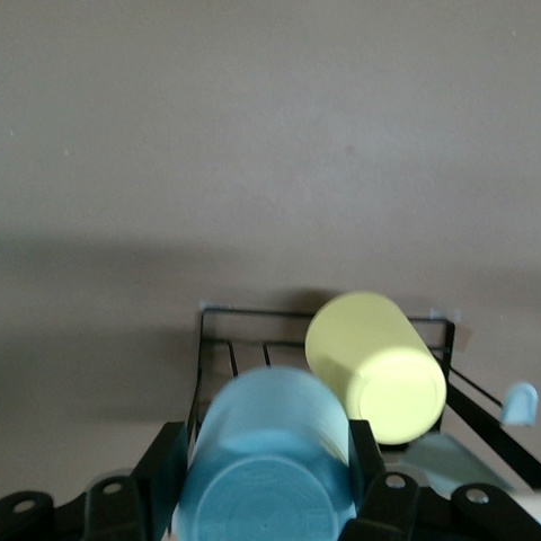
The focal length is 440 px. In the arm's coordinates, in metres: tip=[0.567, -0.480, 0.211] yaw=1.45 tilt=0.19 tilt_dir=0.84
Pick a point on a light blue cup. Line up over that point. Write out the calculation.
Light blue cup: pixel (267, 455)
Going straight down, the gripper lands at: (268, 440)
Gap right in the image: about -0.003 m
Gap up in the image: about 0.020 m, ignoring height (the point only appears below the landing spot because of the viewpoint)
Image right, in the arm's axes = (cos(yaw), sin(yaw)) = (cos(1.45), sin(1.45)) = (0.121, 0.993)
Image up, in the arm's axes = (-sin(yaw), cos(yaw)) = (-0.993, 0.121)
Move = gap right * image right + gap up * image up = -0.003 * (0.121, 0.993) + 0.020 * (-0.993, 0.121) = (-0.020, -0.001) m
Target = tip + move = (0.567, -0.480) + (-0.020, -0.001) = (0.547, -0.481) m
Distance to move = sqrt((-0.020)^2 + (-0.001)^2) = 0.02002 m
Lined up to begin with (within 0.02 m)? 0.02002 >= 0.02, so no
